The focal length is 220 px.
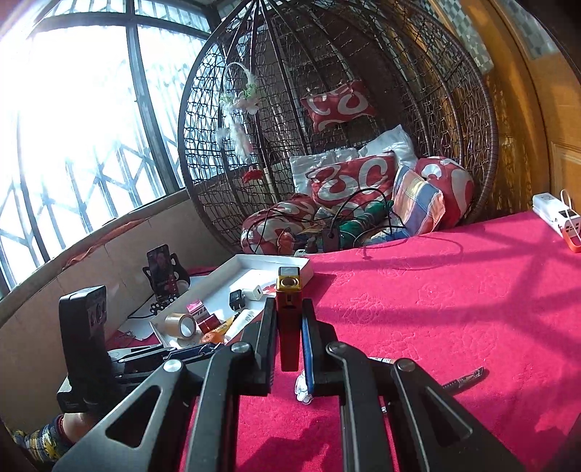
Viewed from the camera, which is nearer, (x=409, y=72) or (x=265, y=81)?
(x=409, y=72)

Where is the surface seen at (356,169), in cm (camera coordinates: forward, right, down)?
(83.7, 27.6, -30.7)

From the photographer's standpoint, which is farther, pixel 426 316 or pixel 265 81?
pixel 265 81

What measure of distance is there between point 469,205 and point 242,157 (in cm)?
72.3

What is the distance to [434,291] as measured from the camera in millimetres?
278

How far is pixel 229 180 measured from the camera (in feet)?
2.750

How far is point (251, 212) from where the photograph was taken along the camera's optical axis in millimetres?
869

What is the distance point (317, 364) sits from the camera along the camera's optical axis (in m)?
0.070

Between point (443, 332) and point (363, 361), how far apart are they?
0.753 ft

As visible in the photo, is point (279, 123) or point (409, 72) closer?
point (409, 72)

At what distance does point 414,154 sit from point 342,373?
3.022 ft

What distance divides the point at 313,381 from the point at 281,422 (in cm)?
20.1

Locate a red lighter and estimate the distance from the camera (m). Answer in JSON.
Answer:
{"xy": [289, 320], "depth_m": 0.108}

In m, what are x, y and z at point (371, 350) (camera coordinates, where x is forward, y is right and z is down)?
(0.242, 0.103, 0.131)

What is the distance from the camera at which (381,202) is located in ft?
2.352

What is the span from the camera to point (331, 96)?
820 mm

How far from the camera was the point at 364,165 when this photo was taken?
823mm

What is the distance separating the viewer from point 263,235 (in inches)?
24.91
